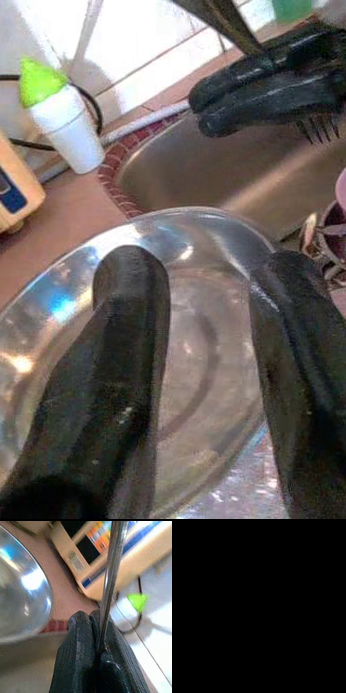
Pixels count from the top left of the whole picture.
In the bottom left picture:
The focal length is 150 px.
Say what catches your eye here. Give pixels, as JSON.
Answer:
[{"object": "thin metal utensil", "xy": [111, 575]}]

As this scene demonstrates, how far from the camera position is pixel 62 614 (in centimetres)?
24.6

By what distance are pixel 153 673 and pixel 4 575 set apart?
410mm

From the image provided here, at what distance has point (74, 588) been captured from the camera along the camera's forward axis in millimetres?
346

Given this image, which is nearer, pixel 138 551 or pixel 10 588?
pixel 10 588

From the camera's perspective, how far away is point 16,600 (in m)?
0.17

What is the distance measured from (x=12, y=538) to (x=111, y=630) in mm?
199

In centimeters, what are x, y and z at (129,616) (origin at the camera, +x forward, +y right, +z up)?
(33.1, 9.9, -2.2)

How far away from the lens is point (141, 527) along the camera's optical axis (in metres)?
0.26

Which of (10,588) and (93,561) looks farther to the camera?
(93,561)

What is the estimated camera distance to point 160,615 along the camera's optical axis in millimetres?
388

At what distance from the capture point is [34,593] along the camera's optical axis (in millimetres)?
187

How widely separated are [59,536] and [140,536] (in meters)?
0.20

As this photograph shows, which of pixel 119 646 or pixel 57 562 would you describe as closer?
pixel 119 646

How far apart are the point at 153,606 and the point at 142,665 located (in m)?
0.16

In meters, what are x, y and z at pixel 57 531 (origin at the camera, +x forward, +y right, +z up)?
(0.362, -0.073, 0.194)

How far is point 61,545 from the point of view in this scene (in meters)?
0.35

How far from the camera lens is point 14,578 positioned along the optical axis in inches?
7.41
